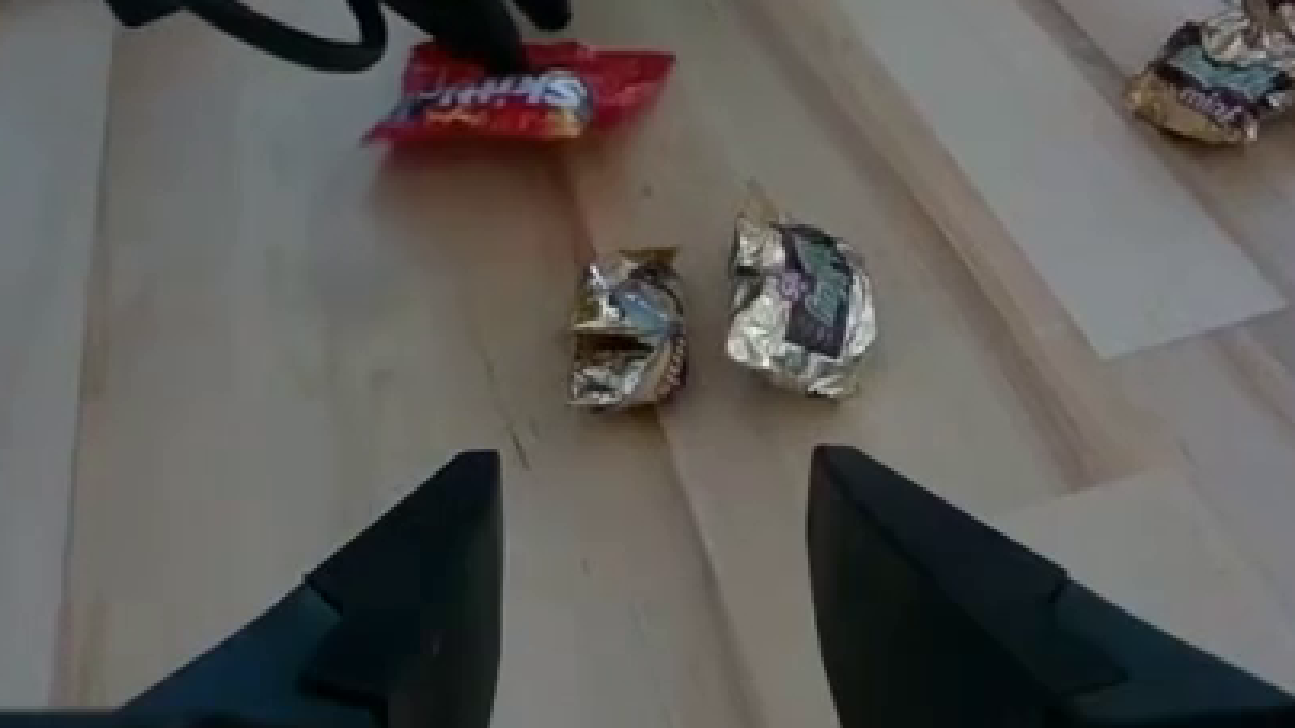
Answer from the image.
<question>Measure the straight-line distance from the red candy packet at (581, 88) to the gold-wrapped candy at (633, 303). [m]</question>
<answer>0.086 m</answer>
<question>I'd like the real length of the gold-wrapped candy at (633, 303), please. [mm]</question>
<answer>35 mm</answer>
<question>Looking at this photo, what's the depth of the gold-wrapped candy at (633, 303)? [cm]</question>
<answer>22.6 cm</answer>
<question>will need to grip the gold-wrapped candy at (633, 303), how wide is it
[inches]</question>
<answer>1.0 in</answer>
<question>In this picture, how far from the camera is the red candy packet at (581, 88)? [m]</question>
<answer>0.288 m</answer>
